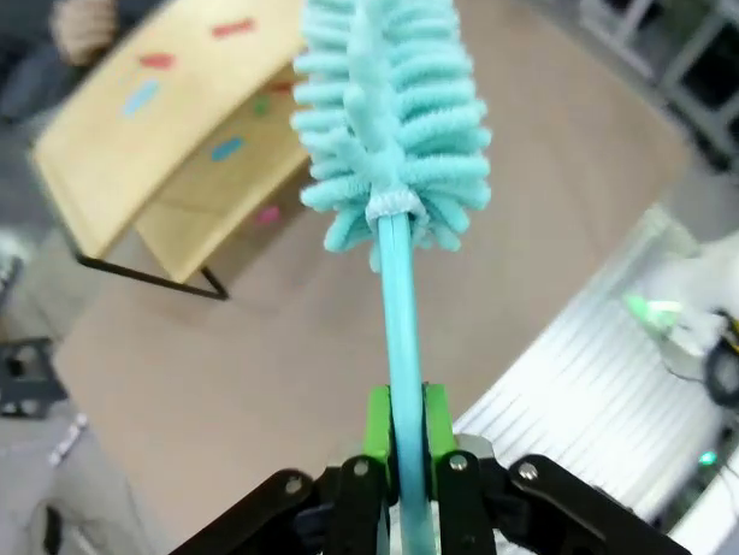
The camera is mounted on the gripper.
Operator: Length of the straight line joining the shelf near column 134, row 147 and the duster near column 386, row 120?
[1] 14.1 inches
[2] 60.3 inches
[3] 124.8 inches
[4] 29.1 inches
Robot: 1
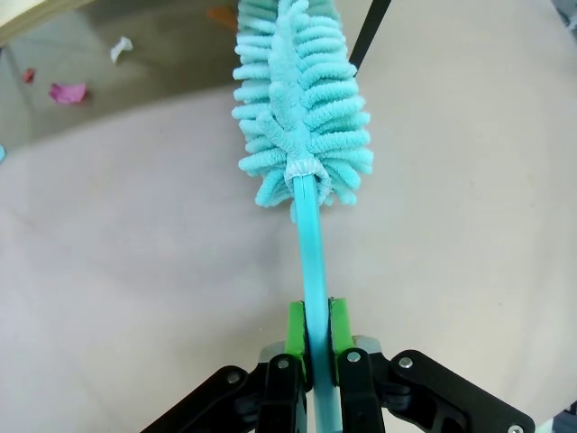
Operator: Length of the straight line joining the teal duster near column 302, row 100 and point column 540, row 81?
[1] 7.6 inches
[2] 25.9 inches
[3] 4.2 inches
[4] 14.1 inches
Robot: 4
